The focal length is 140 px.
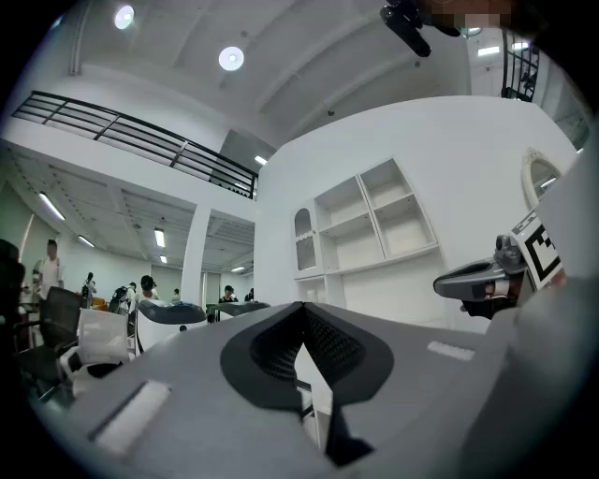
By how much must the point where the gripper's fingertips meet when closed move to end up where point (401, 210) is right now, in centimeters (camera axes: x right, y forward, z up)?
(64.9, 70.4, 23.0)

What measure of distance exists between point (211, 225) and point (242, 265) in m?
3.304

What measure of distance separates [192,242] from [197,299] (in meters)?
0.698

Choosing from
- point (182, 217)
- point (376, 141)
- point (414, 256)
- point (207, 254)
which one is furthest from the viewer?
point (207, 254)

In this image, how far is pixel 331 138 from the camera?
150.7 centimetres

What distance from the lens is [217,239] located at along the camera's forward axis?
3323 mm

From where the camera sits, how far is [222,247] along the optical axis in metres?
3.797

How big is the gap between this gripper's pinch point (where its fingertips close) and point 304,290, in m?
1.070

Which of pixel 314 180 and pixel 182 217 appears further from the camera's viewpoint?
pixel 182 217

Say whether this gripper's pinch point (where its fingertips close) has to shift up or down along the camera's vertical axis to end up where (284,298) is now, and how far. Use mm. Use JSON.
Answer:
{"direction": "down", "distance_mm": 634}

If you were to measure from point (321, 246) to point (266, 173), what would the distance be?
2.154m

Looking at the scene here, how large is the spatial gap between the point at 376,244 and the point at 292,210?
0.780m

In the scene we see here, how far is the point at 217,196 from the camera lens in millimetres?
1940

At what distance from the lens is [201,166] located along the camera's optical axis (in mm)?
2031

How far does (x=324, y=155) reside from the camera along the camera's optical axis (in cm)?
152.5

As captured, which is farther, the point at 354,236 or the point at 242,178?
the point at 242,178

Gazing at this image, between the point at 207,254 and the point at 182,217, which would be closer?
the point at 182,217

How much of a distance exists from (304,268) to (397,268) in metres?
0.654

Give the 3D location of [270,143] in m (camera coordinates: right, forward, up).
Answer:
(-0.840, 3.412, 2.554)

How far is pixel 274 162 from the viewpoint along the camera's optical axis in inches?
94.93

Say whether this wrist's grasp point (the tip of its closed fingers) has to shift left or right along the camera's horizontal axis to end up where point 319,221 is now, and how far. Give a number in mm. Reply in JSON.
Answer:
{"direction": "right", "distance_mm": 134}

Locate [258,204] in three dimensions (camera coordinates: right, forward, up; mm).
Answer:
(-763, 2418, 575)

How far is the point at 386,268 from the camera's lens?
34.41 inches

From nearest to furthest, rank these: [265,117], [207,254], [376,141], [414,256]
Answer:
[414,256] → [376,141] → [265,117] → [207,254]

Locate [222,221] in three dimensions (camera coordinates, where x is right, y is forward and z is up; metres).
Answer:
(-1.407, 2.303, 0.274)

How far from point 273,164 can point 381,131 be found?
6.230ft

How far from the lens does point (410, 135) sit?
85.8cm
